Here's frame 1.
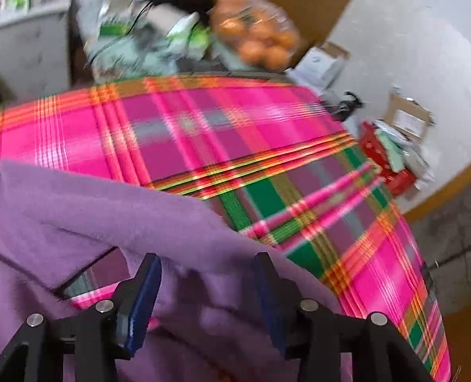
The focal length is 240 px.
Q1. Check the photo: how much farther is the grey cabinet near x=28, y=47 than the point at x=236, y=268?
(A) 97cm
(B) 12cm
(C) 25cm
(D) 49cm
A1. (D)

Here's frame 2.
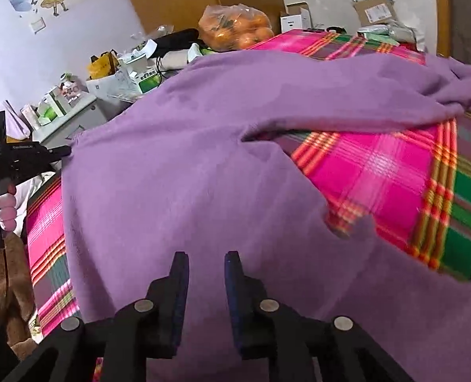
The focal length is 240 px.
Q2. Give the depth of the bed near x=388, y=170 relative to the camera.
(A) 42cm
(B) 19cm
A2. (B)

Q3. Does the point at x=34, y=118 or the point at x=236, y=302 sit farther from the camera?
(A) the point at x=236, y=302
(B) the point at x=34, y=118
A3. (B)

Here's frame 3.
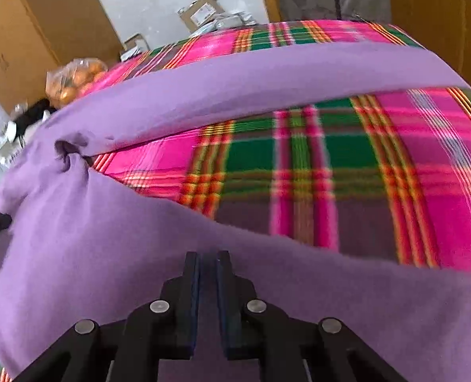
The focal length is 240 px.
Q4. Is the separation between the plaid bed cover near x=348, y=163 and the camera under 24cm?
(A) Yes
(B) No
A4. (A)

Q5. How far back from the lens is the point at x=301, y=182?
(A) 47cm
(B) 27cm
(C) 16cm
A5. (C)

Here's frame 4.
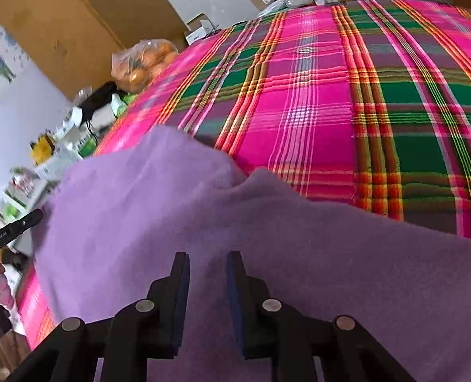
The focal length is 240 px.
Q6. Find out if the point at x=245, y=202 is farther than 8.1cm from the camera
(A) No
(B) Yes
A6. (B)

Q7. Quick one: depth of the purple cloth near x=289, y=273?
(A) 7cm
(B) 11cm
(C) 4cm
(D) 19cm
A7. (B)

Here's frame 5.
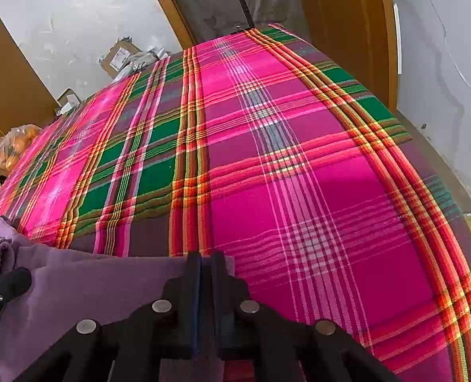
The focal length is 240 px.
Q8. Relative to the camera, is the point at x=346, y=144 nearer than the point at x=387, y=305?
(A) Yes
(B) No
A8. (B)

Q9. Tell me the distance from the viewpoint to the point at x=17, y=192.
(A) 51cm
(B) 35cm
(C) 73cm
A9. (B)

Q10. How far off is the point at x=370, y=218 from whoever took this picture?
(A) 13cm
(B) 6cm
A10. (A)

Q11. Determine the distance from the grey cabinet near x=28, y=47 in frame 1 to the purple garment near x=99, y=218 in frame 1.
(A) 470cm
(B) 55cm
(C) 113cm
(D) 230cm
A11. (C)

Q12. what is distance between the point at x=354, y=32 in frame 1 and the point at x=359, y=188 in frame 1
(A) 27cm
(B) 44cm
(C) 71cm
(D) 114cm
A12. (D)

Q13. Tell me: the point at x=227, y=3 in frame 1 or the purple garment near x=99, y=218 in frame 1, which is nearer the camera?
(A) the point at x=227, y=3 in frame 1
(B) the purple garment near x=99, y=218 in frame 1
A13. (B)

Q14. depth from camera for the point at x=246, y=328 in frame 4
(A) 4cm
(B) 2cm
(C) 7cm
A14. (C)

